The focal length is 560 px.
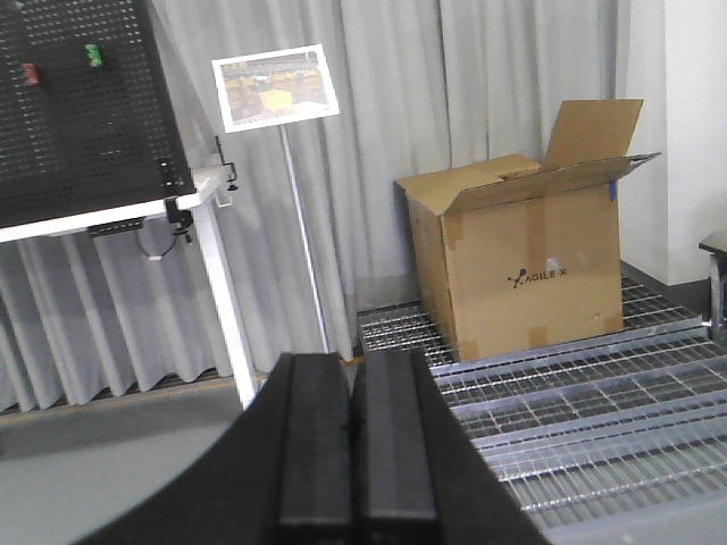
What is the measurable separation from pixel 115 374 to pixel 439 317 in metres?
1.250

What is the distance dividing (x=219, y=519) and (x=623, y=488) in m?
1.546

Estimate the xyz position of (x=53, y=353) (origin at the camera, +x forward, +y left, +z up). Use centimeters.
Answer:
(208.9, 109.6, -39.2)

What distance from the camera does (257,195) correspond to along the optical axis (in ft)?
6.582

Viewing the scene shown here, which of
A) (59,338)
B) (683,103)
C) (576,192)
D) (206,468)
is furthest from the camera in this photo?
(59,338)

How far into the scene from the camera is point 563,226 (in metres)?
1.524

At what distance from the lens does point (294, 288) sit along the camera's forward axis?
2.101 meters

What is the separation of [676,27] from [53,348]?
2.437 meters

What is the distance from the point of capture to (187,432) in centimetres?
189.5

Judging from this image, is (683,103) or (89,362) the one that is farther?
(89,362)

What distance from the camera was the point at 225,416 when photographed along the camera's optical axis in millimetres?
1947

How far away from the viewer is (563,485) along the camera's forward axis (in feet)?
4.541

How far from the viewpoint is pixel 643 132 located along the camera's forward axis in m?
2.022

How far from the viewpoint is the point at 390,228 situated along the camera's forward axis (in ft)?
7.099

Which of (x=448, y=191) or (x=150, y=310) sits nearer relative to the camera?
(x=448, y=191)

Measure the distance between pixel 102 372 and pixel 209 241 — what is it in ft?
3.180

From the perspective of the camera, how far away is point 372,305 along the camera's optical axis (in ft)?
7.470

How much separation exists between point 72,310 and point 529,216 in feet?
5.374

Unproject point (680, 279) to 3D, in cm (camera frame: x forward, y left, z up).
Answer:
(212.5, -124.2, -12.0)

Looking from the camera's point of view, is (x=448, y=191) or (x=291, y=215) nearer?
(x=448, y=191)

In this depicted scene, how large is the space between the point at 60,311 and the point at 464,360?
1458mm

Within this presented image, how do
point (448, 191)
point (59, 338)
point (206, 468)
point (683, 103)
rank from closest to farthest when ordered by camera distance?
point (206, 468) → point (448, 191) → point (683, 103) → point (59, 338)

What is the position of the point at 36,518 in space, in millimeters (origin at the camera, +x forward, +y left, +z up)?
(1598, 890, -768)
